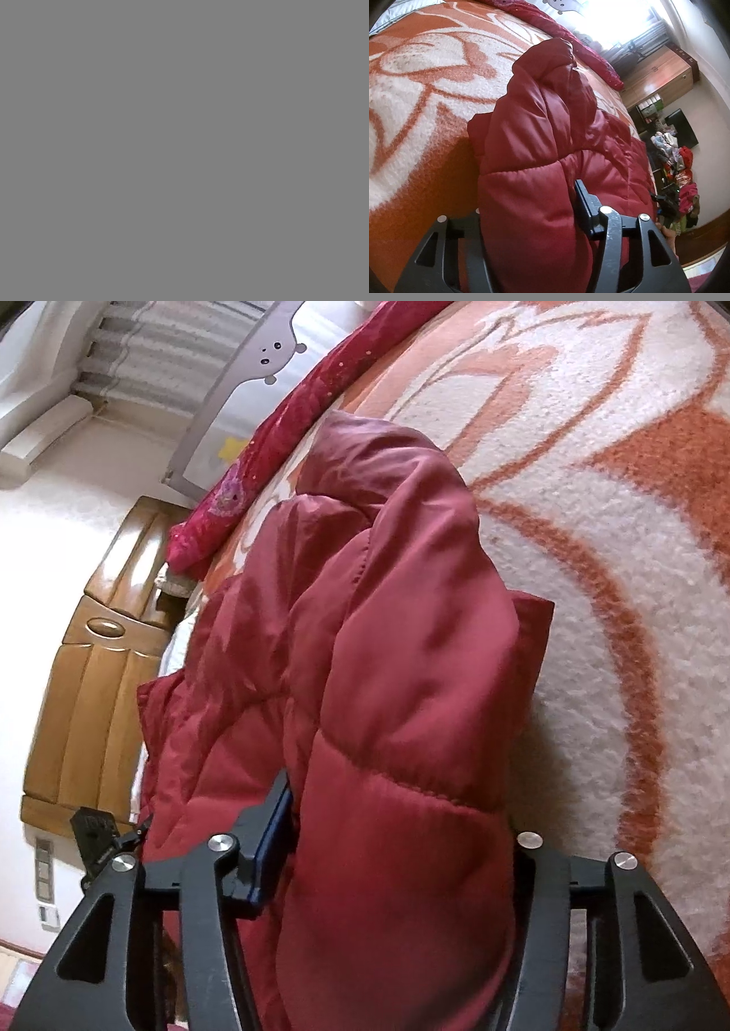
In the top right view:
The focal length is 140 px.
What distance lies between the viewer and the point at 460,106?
0.163m

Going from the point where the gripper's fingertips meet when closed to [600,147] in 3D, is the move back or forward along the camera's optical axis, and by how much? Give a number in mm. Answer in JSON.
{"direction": "forward", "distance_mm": 33}

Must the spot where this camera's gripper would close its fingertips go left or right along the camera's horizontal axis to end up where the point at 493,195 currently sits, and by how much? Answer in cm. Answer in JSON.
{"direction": "left", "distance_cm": 2.7}

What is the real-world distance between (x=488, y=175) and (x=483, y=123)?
0.233 feet

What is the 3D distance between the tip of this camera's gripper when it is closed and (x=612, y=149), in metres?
0.116

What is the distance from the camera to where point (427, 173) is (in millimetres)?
101

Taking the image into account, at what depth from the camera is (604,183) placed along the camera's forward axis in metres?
0.143

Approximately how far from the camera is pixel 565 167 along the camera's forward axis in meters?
0.108

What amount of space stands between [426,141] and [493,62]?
24.1 cm

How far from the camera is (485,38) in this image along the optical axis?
0.279 meters

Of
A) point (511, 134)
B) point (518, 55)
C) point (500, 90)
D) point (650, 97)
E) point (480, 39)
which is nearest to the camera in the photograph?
point (511, 134)

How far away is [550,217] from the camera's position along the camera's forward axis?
7.4 centimetres

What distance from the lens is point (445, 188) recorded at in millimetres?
108

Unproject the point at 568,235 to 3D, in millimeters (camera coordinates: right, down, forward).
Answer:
(16, 55, 73)

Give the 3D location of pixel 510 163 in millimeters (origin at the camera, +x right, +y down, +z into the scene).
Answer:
(-19, 9, 79)

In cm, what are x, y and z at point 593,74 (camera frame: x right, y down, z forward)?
(37.6, -54.5, 87.6)

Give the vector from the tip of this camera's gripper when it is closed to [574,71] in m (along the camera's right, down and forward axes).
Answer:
(0.039, -0.128, 0.018)

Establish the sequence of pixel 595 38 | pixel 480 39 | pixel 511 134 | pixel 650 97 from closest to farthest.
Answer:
pixel 511 134 < pixel 480 39 < pixel 595 38 < pixel 650 97

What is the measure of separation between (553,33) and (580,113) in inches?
36.81

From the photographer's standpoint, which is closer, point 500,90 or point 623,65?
point 500,90

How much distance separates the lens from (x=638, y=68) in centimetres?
178.0

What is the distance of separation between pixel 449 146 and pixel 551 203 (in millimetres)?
125

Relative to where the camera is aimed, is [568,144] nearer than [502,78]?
Yes

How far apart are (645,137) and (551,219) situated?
214.3 cm

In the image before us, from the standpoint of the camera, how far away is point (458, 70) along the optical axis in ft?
0.615

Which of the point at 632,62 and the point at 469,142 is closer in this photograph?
the point at 469,142

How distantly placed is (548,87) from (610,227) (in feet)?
0.417
